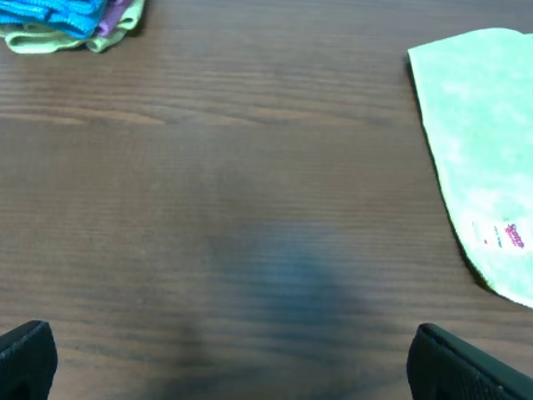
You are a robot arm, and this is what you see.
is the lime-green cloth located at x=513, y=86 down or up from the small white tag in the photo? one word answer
up
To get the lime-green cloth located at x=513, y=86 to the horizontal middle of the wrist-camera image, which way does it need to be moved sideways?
left
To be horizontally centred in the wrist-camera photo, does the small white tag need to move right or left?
left
